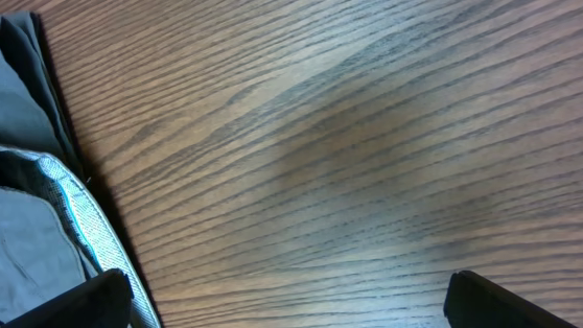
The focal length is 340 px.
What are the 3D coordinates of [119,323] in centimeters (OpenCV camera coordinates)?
(-4.6, 4.2, 8.9)

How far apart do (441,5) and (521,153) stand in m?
0.090

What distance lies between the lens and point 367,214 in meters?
0.209

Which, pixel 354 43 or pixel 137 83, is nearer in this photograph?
pixel 354 43

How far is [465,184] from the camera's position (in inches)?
7.62

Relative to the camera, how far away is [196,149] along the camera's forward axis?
224mm

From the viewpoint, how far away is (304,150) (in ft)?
0.685

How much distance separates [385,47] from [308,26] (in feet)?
0.146

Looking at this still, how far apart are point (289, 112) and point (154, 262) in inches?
5.99

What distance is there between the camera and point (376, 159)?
20.1 centimetres

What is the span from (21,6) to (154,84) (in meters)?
0.111

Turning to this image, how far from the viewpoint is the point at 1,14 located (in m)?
0.232

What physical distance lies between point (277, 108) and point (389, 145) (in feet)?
0.230

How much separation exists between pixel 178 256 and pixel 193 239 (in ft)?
0.065

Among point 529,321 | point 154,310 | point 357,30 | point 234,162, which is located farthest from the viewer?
point 154,310

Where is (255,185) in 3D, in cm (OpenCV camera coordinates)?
(-2.3, 1.4, 22.0)

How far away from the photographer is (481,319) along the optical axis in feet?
0.262

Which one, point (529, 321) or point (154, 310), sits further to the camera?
point (154, 310)

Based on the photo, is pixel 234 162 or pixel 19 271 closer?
pixel 234 162

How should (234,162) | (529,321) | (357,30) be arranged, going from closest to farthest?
(529,321) < (357,30) < (234,162)

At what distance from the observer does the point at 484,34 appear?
176 millimetres

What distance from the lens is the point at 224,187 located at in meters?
0.225

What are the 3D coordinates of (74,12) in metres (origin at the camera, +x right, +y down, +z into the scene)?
(-0.144, -0.101, 0.222)
